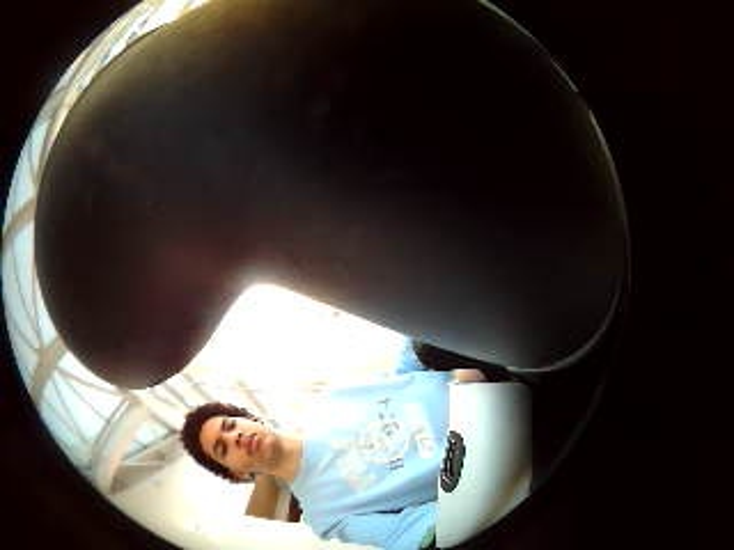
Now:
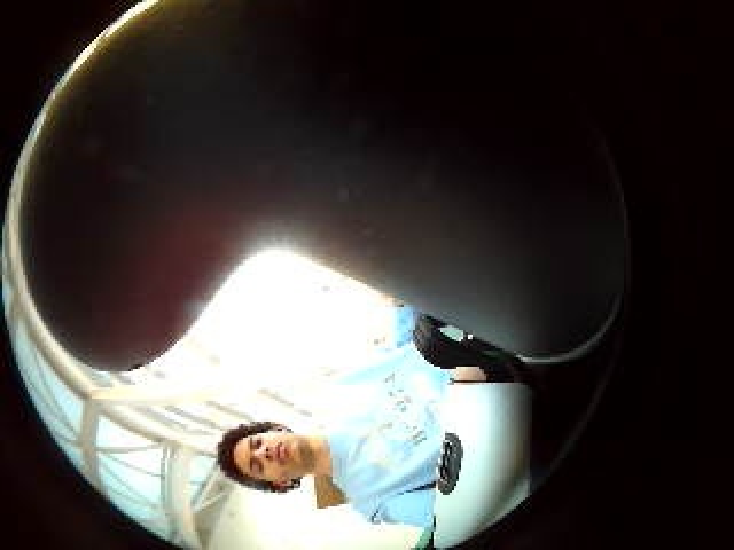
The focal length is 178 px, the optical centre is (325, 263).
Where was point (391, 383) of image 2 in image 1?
[383, 406]
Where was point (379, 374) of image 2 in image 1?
[373, 396]
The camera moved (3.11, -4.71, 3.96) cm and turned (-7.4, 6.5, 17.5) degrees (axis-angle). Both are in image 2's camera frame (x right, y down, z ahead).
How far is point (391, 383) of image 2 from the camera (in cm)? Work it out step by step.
Match in image 1: (383, 406)
Lens distortion: too large to triangulate
Depth ≈ 38.9 cm
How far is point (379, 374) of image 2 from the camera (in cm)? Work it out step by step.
Match in image 1: (373, 396)
Lens distortion: too large to triangulate
Depth ≈ 42.2 cm
